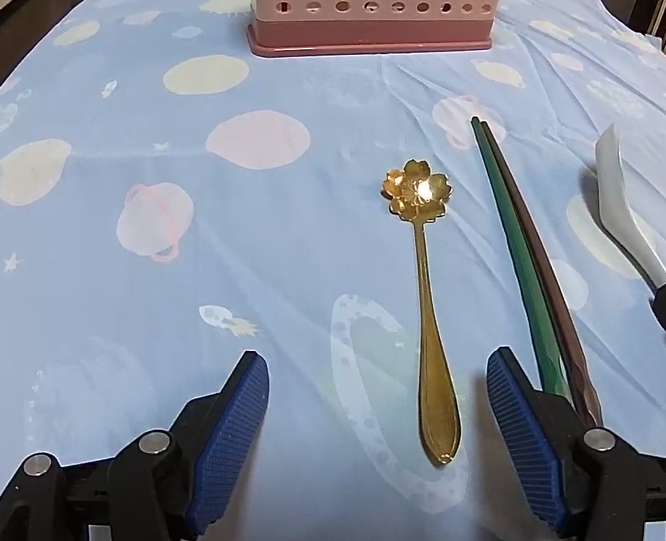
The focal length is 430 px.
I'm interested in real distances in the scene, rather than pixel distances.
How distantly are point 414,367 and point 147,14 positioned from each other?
14.23 inches

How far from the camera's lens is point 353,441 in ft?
0.379

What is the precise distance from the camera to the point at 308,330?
5.39 inches

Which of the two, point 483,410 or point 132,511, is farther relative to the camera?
point 483,410

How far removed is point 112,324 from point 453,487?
0.119 metres

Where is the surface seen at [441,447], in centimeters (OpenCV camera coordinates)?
(3.0, 5.0, 11.2)

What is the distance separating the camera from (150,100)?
0.712ft

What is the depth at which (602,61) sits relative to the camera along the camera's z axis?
11.81 inches

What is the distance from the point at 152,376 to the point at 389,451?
7.5 cm

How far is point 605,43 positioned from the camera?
336 millimetres

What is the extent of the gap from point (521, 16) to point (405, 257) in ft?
1.142

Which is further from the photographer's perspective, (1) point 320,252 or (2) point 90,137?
(2) point 90,137

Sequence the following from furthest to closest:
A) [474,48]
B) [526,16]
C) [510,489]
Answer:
[526,16]
[474,48]
[510,489]

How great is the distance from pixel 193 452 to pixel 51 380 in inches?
3.05

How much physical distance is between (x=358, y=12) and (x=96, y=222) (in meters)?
0.201

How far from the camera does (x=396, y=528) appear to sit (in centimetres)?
10.0

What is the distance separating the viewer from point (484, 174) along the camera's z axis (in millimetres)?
187

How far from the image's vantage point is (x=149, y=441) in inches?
3.12

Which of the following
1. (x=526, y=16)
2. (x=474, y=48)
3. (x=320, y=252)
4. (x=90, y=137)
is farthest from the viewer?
(x=526, y=16)

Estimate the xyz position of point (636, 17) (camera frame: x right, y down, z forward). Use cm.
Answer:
(79.2, -66.5, 79.3)

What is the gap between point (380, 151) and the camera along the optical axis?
0.193m

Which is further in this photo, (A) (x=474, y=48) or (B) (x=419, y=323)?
(A) (x=474, y=48)

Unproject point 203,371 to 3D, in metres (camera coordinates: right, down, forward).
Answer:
(-0.040, 0.031, 0.127)
